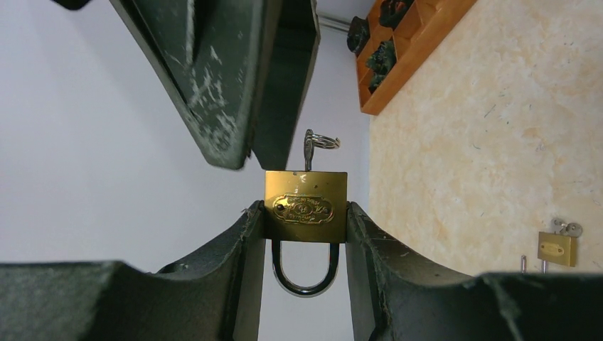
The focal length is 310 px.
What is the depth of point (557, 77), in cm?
36.2
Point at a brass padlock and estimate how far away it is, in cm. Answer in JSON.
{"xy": [557, 246], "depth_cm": 32.6}
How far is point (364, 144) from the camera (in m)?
0.83
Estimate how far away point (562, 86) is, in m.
0.36
